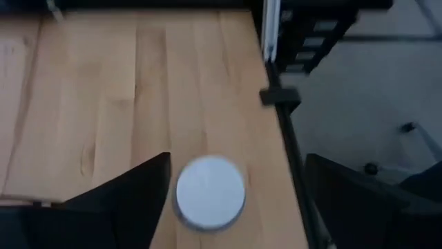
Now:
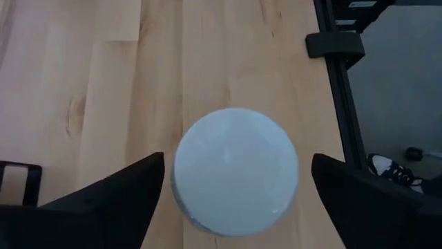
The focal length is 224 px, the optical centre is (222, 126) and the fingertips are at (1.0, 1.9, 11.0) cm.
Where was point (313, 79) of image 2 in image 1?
[265, 122]
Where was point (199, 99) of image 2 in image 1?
[184, 142]
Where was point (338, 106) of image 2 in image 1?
[286, 142]
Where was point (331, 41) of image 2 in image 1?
[277, 93]
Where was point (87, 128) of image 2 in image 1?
[97, 168]
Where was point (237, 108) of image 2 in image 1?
[210, 156]
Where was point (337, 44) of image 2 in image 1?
[281, 96]
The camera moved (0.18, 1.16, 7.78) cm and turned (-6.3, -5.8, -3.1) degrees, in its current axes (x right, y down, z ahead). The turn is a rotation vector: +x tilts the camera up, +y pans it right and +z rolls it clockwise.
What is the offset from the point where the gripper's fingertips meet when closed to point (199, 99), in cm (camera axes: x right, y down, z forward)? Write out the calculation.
Same point in image 1: (184, 142)
Lens distortion: small, but the shift is too small to rely on once the turn is undone
Depth ~ 21.8 cm
Right of the camera = (x - centre x) * depth / focal length = (199 - 222) * 21.8 / 224 = -2.2 cm
Down from the camera = (y - centre y) * depth / focal length = (99 - 126) * 21.8 / 224 = -2.6 cm
Offset = (right, down, depth) - fingertips = (-2.2, -2.6, 21.8) - (1.0, 1.9, 11.0) = (-3.2, -4.5, 10.8) cm
Between the fingers? no
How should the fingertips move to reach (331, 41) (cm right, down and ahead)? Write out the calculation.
Same point in image 1: (277, 93)
Lens distortion: small
Without the rotation = (277, 93) rotated by (6.3, 5.8, 3.1) degrees = (306, 70)
Disparity in y = 70 - 41 = 29 px
Pixels from centre = 70 - 126 = -56 px
Depth = (focal length * move down - pixels from centre * move ahead) / disparity = (224 * 1.16 - (-56) * 7.78) / 29 = (259.84 - (-435.68)) / 29 = 695.52 / 29 = 24.0 cm
Right of the camera ~ 11.8 cm
Down from the camera ~ -9.2 cm
Offset = (right, down, depth) - fingertips = (11.8, -9.2, 24.0) - (1.0, 1.9, 11.0) = (10.8, -11.1, 13.0) cm
Between the fingers? no
